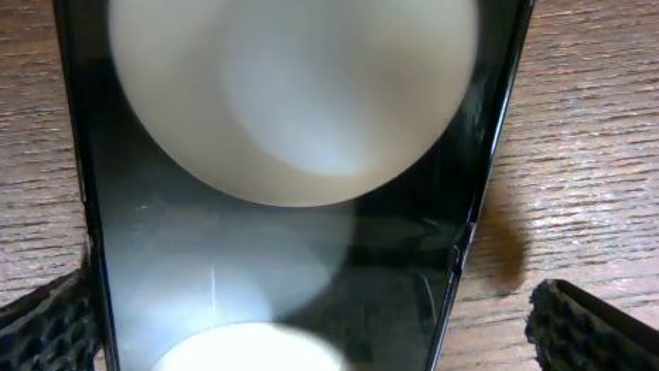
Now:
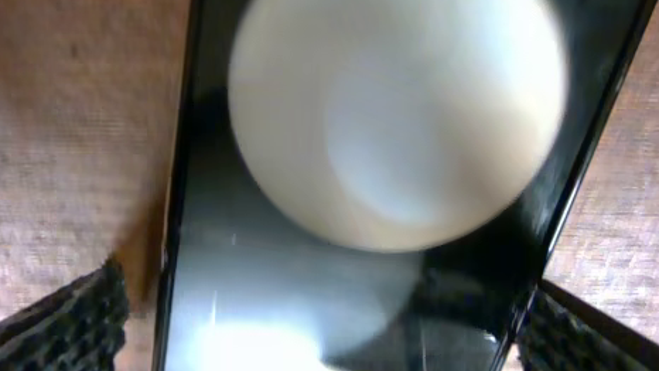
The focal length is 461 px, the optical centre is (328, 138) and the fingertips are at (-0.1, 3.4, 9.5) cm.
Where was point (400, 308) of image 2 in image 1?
[341, 260]
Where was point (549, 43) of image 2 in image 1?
out of view
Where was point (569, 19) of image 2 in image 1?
out of view
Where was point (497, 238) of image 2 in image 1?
[429, 174]
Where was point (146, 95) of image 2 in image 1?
[27, 79]
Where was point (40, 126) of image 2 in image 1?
out of view
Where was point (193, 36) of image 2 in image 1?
[61, 8]
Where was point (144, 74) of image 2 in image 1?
[19, 58]
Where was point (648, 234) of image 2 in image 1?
[580, 153]
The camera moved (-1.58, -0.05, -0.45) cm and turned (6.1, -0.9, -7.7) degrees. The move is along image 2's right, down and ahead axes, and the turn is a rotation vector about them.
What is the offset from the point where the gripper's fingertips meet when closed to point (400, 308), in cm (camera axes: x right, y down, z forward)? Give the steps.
Same point in image 1: (341, 260)
Lens distortion: small
With the camera's turn undone = (341, 260) rotated by (-6.1, 0.9, 7.7) degrees = (328, 315)
Disparity in x = 328 - 400 = -72 px
Pixels from centre = 328 - 328 = 0 px
Depth = (focal length * move right - pixels from centre * move ahead) / disparity = (461 * (-1.58) - 0 * (-0.45)) / (-72) = (-728.38 - 0) / (-72) = -728.38 / (-72) = 10.1 cm
Right of the camera = (x - centre x) * depth / focal length = (400 - 328) * 10.1 / 461 = 1.6 cm
Down from the camera = (y - centre y) * depth / focal length = (308 - 138) * 10.1 / 461 = 3.7 cm
Offset = (right, down, depth) - fingertips = (1.6, 3.7, 10.1) - (-0.1, 3.4, 9.5) = (1.7, 0.3, 0.6) cm
Between the fingers? yes
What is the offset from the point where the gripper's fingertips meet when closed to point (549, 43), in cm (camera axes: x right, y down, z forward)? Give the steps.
Same point in image 1: out of view, so can't triangulate
Depth ≈ 8.0 cm
Right of the camera = (x - centre x) * depth / focal length = (549 - 328) * 8.0 / 461 = 3.8 cm
Down from the camera = (y - centre y) * depth / focal length = (43 - 138) * 8.0 / 461 = -1.6 cm
Offset = (right, down, depth) - fingertips = (3.8, -1.6, 8.0) - (-0.1, 3.4, 9.5) = (3.9, -5.0, -1.5) cm
Between the fingers? no
